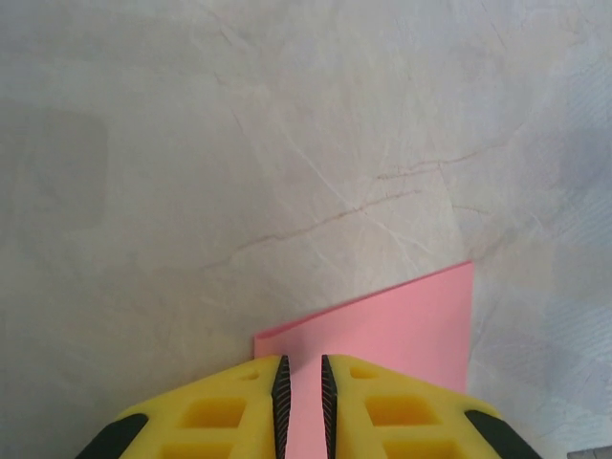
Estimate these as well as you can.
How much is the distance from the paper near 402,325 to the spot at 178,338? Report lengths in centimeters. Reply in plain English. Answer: A straight line from the paper near 402,325 to the spot at 178,338 would be 7.3 cm long.
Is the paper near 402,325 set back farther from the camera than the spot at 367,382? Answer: yes
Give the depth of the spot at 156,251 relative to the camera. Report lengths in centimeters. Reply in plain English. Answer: The distance between the lens and the spot at 156,251 is 7.2 cm.
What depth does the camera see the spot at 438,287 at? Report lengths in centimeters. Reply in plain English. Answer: The spot at 438,287 has a depth from the camera of 13.1 cm.
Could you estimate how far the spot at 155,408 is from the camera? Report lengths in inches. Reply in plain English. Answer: The spot at 155,408 appears at a camera distance of 2.5 in.
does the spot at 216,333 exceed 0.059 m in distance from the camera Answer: yes
